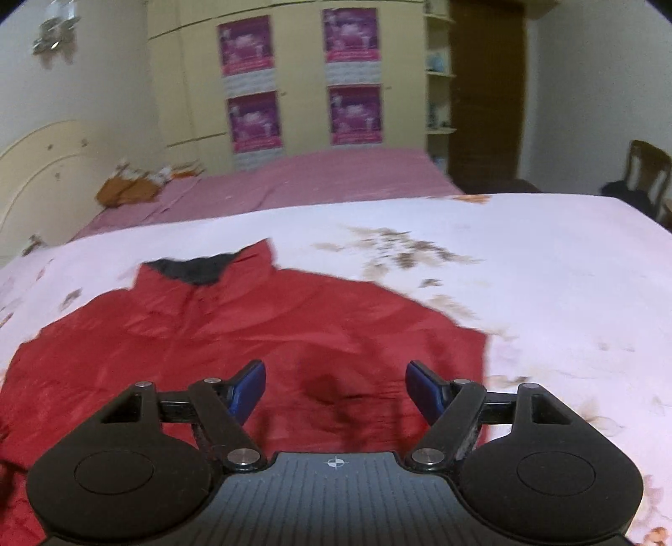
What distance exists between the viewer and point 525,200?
1.688ft

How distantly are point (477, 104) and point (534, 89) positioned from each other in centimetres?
69.0

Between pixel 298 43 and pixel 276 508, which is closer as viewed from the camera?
pixel 276 508

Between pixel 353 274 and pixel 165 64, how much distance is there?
2.434 metres

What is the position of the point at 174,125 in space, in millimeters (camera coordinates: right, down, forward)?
(-1246, -1259, 1918)

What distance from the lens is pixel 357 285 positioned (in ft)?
1.066

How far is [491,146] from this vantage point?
99.29 inches

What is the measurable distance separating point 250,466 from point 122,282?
0.442 meters

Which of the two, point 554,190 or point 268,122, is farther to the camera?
point 554,190

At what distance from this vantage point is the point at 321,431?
0.198 m

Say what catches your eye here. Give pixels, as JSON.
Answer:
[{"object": "wooden chair", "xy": [647, 177]}]

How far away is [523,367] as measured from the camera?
9.20 inches

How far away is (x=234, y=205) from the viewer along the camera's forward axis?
4.230ft

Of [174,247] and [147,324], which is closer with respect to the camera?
[147,324]

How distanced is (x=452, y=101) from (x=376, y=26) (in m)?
1.017

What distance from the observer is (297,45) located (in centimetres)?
166.3

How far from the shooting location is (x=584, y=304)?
28.3cm

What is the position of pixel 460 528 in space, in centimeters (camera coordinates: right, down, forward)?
(2.1, 4.1, 3.9)
